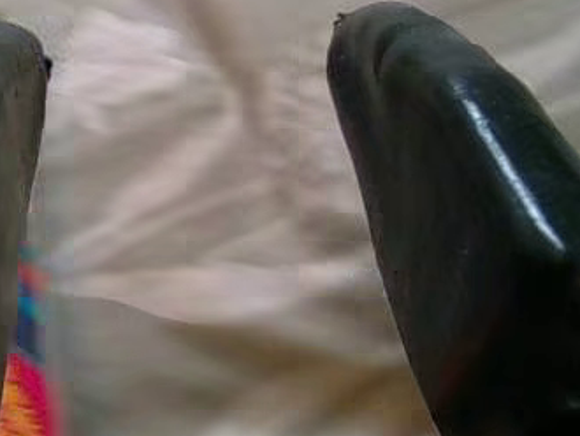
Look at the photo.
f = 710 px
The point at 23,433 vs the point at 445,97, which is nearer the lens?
the point at 445,97
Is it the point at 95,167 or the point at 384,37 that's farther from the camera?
the point at 95,167
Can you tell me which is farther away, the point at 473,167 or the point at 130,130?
the point at 130,130
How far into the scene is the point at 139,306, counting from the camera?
about 19.4cm
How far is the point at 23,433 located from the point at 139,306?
about 4.4cm
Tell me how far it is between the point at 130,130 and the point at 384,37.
about 14.2cm
